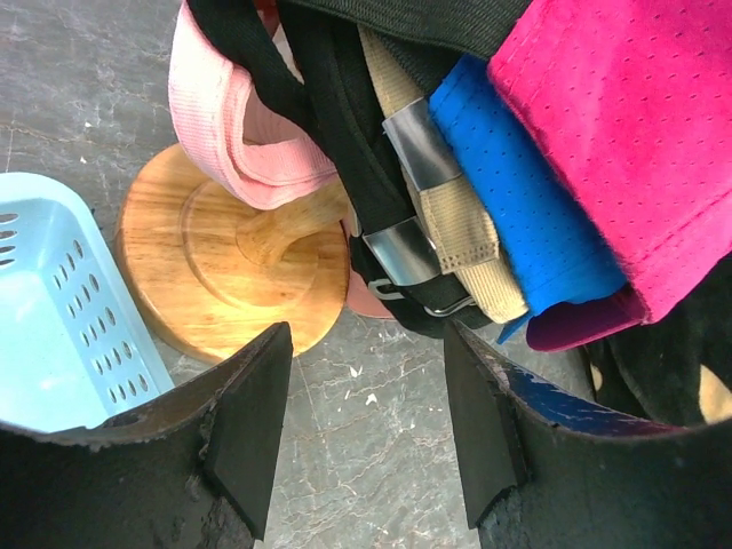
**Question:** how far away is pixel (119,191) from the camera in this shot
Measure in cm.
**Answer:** 26.4

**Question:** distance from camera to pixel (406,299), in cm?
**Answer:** 16.0

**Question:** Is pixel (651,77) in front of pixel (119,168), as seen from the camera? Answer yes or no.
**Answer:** yes

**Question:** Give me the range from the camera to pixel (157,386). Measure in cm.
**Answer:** 17.1

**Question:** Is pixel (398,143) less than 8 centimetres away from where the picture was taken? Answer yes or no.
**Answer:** no

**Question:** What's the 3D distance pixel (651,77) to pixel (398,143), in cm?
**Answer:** 5.6

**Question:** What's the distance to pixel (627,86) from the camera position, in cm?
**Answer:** 9.4

